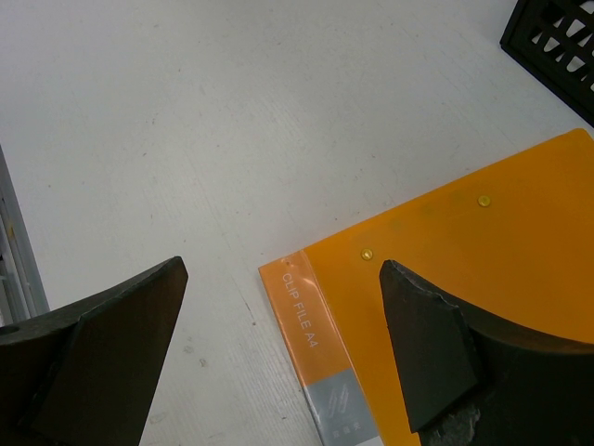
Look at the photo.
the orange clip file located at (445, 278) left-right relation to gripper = right
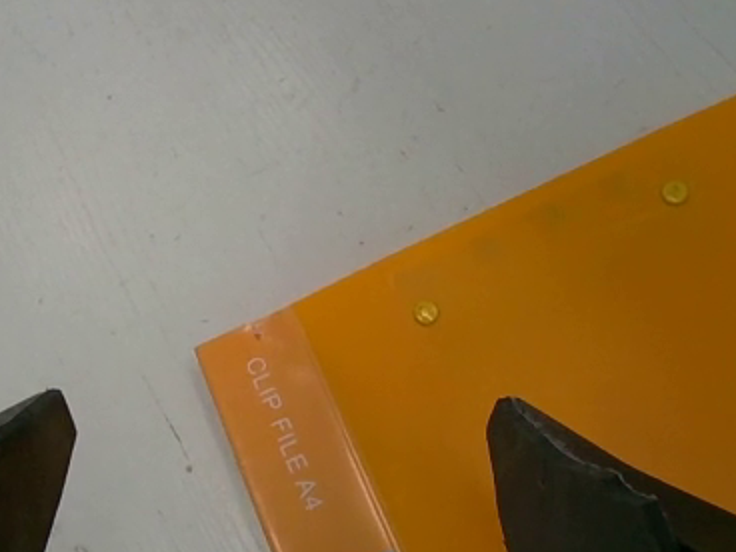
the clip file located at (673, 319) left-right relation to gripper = right
